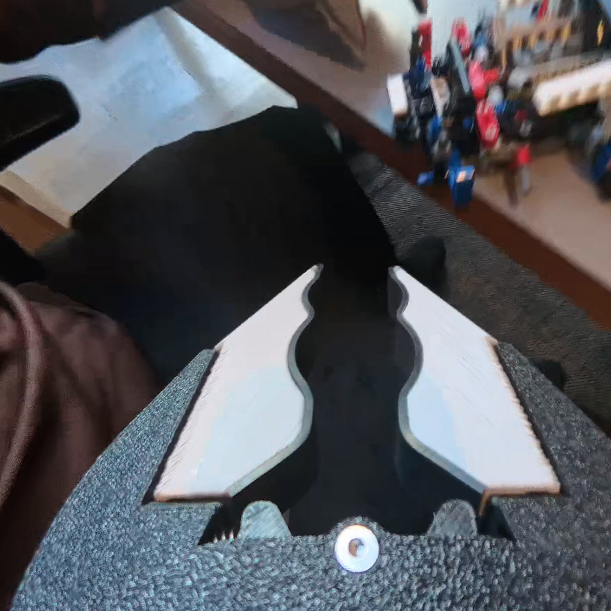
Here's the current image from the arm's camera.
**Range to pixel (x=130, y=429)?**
Close to 79 mm.

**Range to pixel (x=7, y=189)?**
Close to 847 mm.

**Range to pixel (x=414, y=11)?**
Close to 253 mm.

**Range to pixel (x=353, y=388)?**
Close to 256 mm.

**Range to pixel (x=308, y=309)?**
Close to 111 mm.

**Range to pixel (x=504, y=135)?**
Close to 174 mm.

